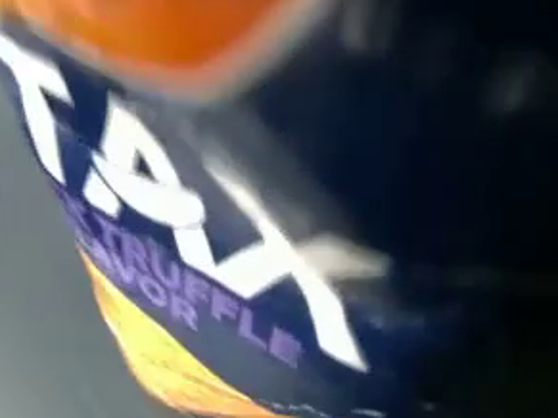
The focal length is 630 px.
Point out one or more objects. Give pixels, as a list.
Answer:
- can (351, 215)

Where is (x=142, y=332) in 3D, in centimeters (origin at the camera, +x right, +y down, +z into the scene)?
(-1.7, 1.5, 7.6)

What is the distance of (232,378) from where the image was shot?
2.83 inches

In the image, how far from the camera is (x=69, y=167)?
6.0 cm

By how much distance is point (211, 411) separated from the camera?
8.1 cm

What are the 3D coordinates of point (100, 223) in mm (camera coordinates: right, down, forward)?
(-19, 2, 64)

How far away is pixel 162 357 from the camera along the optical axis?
0.078 meters

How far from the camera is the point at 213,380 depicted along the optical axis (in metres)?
0.074

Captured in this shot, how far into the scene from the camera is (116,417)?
0.168 m

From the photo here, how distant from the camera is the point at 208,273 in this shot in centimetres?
6.1

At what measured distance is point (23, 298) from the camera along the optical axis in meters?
0.186
